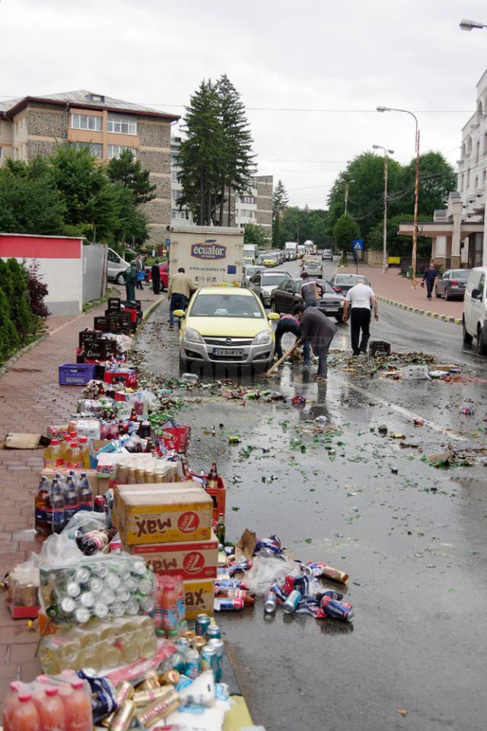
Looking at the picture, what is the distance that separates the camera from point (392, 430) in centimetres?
1073

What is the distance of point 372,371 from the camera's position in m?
16.2

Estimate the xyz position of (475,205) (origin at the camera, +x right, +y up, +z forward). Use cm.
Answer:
(1644, 1131, 5797)

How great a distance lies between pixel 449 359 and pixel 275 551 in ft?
42.9

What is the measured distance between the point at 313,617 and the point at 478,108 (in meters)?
62.7

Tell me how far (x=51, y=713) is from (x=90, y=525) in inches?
96.5

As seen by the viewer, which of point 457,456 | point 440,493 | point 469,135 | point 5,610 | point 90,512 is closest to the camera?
point 5,610

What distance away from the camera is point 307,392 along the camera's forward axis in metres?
13.7

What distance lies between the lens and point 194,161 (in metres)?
76.0

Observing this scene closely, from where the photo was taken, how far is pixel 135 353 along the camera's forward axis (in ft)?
59.7

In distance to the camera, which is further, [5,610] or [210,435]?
[210,435]

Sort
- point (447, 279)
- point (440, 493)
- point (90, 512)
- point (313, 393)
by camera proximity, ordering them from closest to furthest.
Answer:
1. point (90, 512)
2. point (440, 493)
3. point (313, 393)
4. point (447, 279)

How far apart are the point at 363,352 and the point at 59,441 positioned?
40.5 feet

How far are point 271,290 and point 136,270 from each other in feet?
26.0

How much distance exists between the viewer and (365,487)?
26.2 feet

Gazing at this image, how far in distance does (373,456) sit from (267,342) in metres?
6.15

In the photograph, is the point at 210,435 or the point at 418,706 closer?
the point at 418,706

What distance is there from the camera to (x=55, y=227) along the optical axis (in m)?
29.7

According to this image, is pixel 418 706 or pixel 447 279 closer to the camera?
pixel 418 706

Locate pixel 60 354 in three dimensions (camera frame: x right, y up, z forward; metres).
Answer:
(-3.80, 0.23, 16.95)

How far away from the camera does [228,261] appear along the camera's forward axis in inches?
1079

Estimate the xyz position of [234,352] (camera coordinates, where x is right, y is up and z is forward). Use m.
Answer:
(-0.16, 0.23, 14.80)

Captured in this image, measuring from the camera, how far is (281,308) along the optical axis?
28.3 meters
